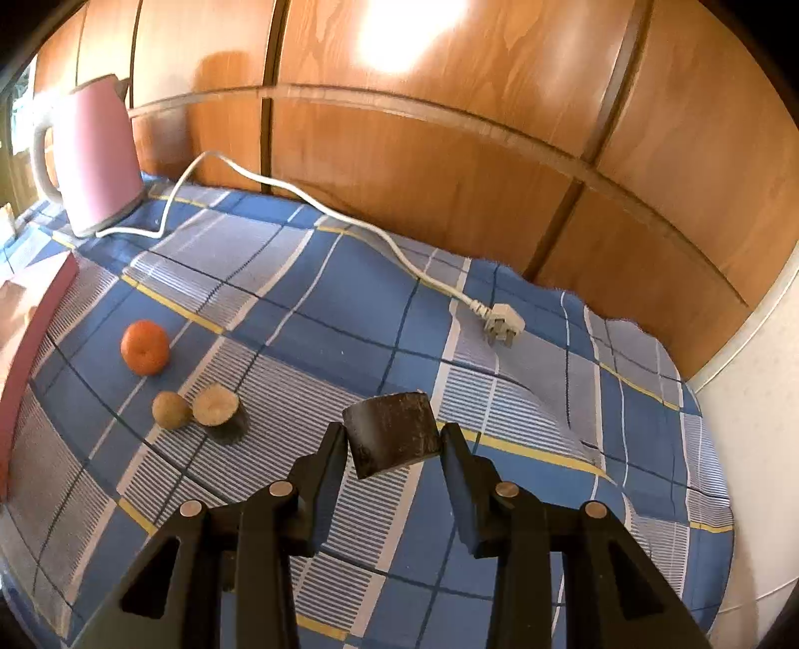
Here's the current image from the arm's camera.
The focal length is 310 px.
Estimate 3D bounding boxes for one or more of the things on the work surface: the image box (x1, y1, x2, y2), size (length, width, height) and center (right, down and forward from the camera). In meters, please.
- small brown nut: [152, 391, 192, 430], [0.026, 0.021, 0.020], [-0.149, 0.056, 0.155] m

